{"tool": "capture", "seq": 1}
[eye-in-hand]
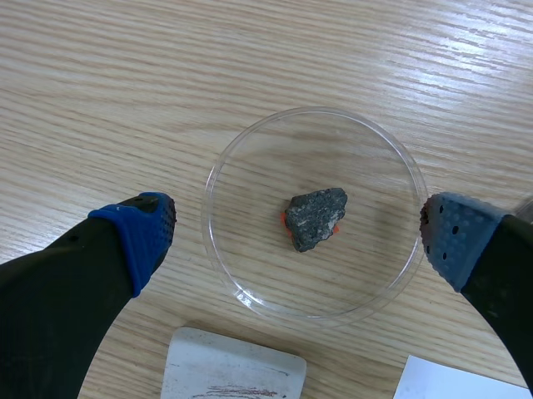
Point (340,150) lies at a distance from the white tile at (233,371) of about 10.9 centimeters.
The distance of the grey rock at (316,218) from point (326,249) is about 2.2 centimeters.
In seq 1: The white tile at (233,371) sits 14.6 centimeters from the camera.
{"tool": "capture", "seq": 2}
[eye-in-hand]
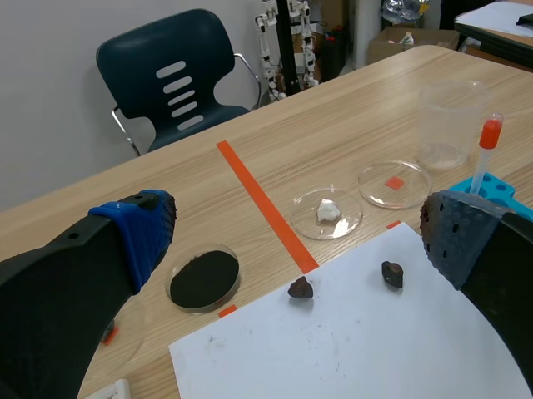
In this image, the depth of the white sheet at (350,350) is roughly 29.4 centimeters.
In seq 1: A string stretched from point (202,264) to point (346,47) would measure 11.5 centimeters.
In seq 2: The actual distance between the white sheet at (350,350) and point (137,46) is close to 106.1 centimeters.
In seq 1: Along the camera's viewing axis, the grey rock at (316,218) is 13.1 centimeters out.
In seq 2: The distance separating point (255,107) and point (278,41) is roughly 29.3 centimeters.
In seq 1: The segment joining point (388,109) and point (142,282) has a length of 11.5 centimeters.
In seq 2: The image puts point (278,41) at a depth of 135.5 centimeters.
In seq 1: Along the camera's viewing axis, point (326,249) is 14.6 centimeters out.
